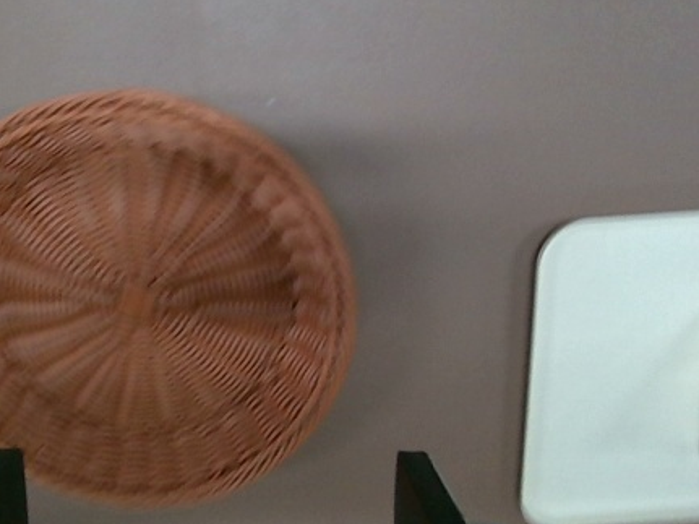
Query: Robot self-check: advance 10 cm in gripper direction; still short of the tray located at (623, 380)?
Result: Yes.
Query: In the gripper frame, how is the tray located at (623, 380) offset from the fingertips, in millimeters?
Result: The gripper should go 297 mm right, 97 mm down and 314 mm forward.
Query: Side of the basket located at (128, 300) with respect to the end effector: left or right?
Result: Left!
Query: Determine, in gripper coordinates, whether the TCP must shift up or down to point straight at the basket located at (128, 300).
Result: It's down in the gripper's frame.
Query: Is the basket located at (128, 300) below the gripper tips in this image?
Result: No.
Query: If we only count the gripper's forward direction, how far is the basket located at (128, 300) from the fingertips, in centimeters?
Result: Roughly 29.0 cm.
